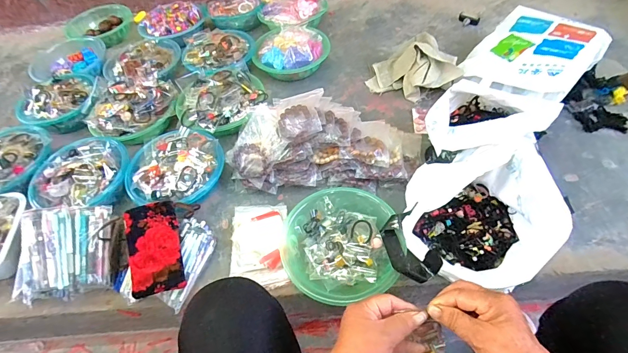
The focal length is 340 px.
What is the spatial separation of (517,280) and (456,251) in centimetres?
14.4

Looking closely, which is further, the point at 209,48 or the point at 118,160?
the point at 209,48

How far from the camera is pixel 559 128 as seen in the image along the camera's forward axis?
854 millimetres

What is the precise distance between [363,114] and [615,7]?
3.390 feet

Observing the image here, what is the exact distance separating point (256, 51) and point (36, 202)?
69.1cm

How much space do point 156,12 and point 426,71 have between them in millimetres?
967

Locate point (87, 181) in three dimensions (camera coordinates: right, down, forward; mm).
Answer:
(-515, 11, 765)

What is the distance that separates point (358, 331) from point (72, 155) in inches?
32.34

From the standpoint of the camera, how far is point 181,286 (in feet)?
2.145

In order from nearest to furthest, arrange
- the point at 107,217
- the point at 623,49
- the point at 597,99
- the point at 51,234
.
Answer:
the point at 51,234 → the point at 107,217 → the point at 597,99 → the point at 623,49

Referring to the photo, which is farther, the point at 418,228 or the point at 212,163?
the point at 212,163

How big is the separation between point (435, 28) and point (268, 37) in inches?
23.45

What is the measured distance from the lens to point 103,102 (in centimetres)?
89.6

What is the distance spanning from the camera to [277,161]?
0.768m

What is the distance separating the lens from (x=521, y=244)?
2.077 ft

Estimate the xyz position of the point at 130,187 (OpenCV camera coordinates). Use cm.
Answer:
(-41.4, 2.4, 75.7)

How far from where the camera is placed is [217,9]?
3.902 ft

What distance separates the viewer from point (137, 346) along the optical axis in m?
0.805

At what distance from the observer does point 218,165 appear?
0.788 metres

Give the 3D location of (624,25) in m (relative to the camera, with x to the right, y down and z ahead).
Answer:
(1.039, -0.506, 1.124)

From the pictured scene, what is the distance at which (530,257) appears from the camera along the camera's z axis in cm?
51.8

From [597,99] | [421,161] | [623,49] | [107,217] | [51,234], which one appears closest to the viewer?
[51,234]

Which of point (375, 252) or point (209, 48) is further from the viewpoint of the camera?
point (209, 48)
